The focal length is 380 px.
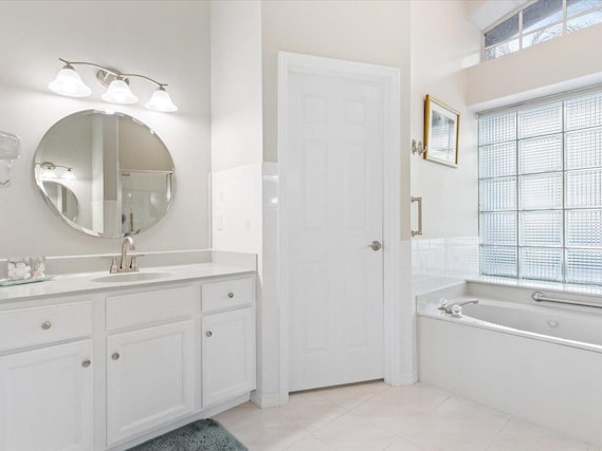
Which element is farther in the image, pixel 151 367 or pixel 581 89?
pixel 581 89

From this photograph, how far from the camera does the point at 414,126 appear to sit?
298 centimetres

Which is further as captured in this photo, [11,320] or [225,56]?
[225,56]

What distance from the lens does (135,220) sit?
249 centimetres

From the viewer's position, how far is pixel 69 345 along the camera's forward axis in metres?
1.63

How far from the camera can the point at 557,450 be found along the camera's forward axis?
196 centimetres

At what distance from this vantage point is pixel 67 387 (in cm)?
161

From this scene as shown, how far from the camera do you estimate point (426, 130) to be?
10.1 ft

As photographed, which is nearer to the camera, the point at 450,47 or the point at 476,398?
the point at 476,398

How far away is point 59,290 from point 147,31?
72.7 inches

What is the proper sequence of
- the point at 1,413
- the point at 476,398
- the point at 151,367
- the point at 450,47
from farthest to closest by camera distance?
the point at 450,47, the point at 476,398, the point at 151,367, the point at 1,413

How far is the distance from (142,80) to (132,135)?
0.39m

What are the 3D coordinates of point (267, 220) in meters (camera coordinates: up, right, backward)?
(0.03, -0.21, -2.35)

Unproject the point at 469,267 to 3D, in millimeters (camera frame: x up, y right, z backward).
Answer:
(-404, 1601, -3703)

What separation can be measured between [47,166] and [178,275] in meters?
0.99

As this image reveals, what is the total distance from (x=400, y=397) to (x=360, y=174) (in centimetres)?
152

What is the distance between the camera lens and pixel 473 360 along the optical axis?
98.8 inches

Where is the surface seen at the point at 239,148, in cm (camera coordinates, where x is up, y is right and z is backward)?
(52, -41, -253)

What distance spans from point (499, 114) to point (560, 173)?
0.80 metres

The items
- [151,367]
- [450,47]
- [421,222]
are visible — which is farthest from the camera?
[450,47]

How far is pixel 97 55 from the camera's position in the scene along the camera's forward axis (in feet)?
7.71

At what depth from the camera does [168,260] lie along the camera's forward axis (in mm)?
2611

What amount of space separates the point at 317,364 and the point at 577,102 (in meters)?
3.07
